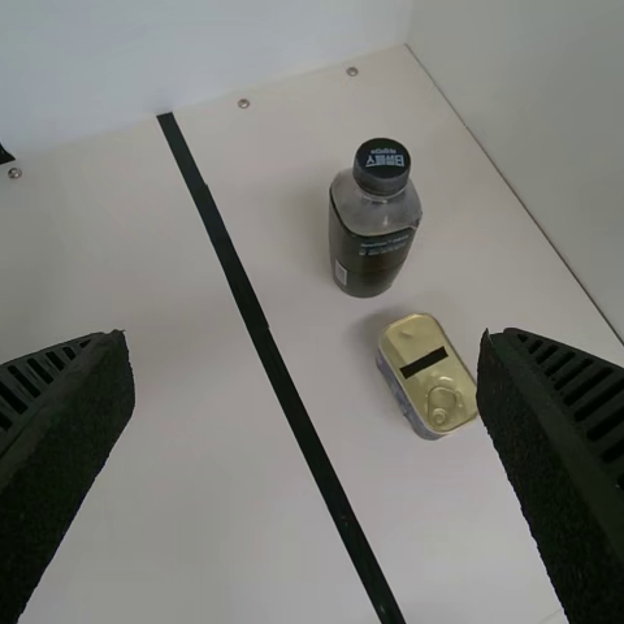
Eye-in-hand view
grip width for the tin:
0.062 m
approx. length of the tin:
0.100 m
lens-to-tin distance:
0.429 m
